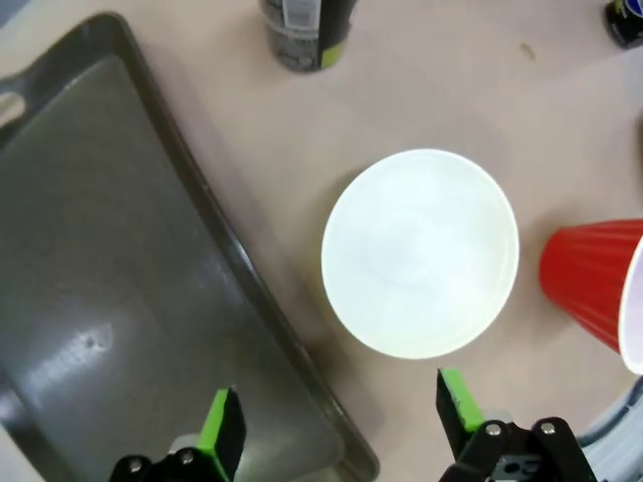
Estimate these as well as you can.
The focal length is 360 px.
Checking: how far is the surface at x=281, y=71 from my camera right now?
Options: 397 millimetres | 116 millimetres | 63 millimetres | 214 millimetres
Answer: 214 millimetres
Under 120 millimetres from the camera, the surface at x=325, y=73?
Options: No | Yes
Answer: No
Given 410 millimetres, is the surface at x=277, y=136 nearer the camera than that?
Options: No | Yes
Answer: Yes
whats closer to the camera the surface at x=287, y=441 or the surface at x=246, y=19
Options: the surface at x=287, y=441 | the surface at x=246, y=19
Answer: the surface at x=246, y=19
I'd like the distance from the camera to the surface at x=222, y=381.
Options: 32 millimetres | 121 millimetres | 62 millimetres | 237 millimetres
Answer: 237 millimetres
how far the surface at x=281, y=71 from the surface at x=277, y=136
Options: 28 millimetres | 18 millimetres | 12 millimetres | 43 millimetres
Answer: 43 millimetres
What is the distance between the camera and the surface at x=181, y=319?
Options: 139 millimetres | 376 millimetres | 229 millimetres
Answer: 229 millimetres
